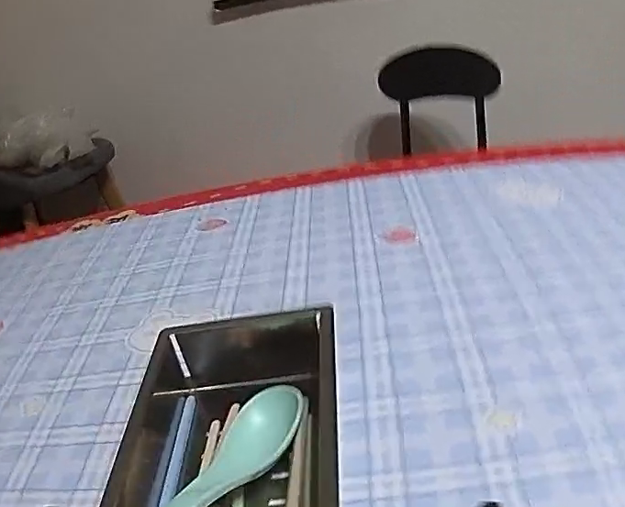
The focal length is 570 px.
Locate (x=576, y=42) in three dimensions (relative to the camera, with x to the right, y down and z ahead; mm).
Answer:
(633, -531, 1193)

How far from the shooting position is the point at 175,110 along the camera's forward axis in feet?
4.212

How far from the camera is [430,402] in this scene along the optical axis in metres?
0.275

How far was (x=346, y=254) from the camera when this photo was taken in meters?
0.430

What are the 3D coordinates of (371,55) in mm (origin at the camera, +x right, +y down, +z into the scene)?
(137, -455, 1231)

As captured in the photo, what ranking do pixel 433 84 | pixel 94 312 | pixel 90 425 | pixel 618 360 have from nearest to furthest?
1. pixel 618 360
2. pixel 90 425
3. pixel 94 312
4. pixel 433 84

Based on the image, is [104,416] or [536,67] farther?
[536,67]

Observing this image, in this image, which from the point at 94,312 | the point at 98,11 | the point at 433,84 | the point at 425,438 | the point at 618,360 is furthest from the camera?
the point at 98,11

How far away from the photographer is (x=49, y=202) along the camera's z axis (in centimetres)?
117.8

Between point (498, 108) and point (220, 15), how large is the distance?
67.2 cm

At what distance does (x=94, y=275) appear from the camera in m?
0.482

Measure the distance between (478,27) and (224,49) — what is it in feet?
1.891

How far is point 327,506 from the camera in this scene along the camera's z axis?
182 mm

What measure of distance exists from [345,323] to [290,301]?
0.050m

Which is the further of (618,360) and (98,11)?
(98,11)

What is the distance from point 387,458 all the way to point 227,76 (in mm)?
1150

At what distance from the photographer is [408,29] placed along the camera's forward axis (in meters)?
1.203

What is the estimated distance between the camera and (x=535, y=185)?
0.494 m

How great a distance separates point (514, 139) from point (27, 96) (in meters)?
1.191

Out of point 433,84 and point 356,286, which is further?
point 433,84

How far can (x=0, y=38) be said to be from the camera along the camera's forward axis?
3.876 ft

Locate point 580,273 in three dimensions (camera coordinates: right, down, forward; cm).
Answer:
(18.3, 0.7, 35.7)

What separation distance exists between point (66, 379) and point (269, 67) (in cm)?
103.5
